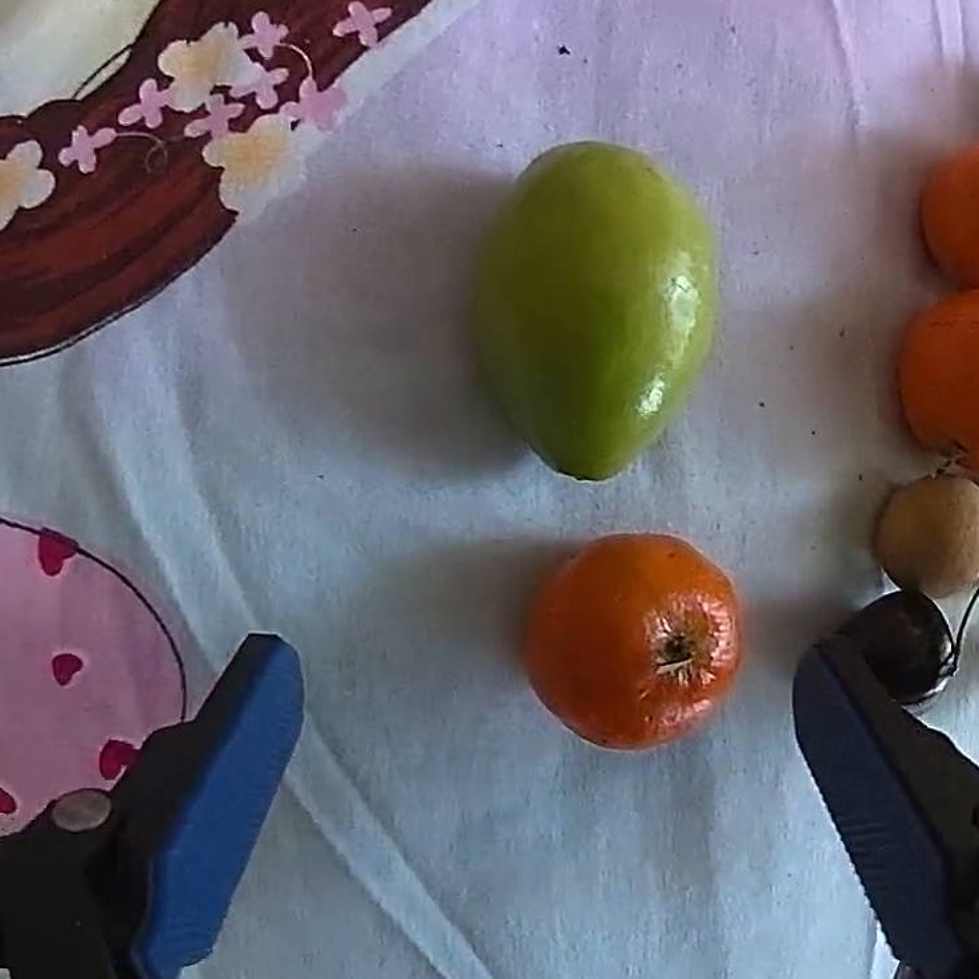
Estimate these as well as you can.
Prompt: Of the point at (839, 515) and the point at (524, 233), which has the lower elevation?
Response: Of the point at (839, 515) and the point at (524, 233), the point at (839, 515) is lower.

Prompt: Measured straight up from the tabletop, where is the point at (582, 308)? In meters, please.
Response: Measured up from the tabletop, the point at (582, 308) is at 0.027 meters.

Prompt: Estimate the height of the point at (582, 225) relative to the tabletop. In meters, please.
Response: Measured up from the tabletop, the point at (582, 225) is at 0.027 meters.

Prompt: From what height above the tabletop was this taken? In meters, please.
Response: The camera is 0.141 meters above the tabletop.

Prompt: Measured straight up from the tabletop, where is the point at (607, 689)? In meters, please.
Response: The point at (607, 689) is 0.023 meters above the tabletop.

